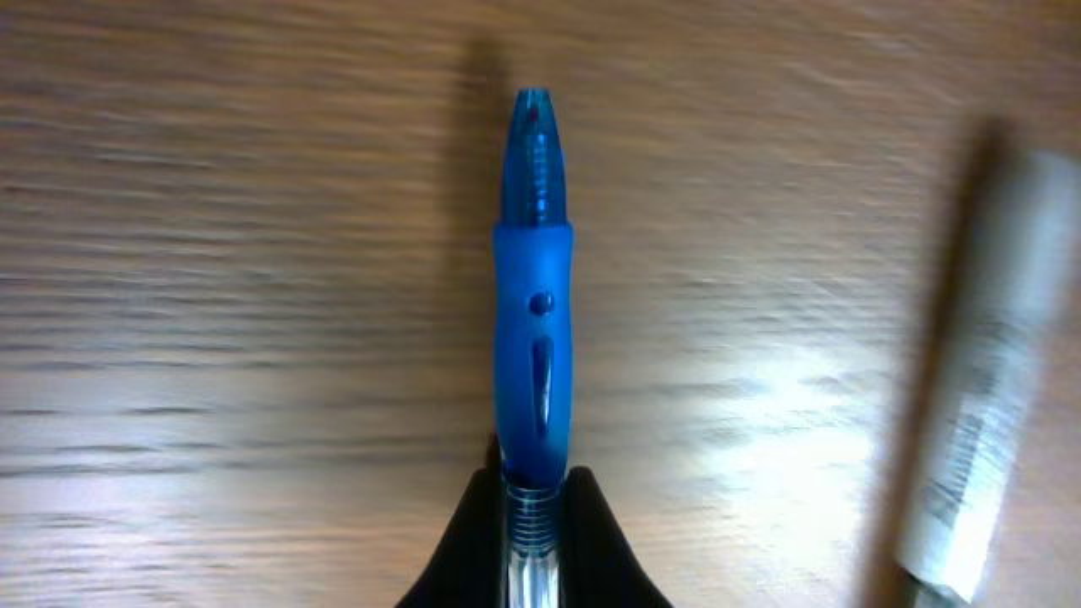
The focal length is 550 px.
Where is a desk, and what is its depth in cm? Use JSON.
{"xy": [222, 304], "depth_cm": 8.1}
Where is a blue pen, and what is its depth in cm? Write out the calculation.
Location: (536, 321)
Edge pixels: (495, 347), (571, 347)
Apparent size = 571 - 495 = 76 px
Actual size ~ 1.1 cm
Depth = focal length * actual size / apparent size = 550 * 1.1 / 76 = 8.0 cm
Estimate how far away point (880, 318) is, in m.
0.10
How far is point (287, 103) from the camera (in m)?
0.07
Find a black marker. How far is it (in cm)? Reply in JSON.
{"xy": [978, 406], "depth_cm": 10.6}
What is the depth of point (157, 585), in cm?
9.8
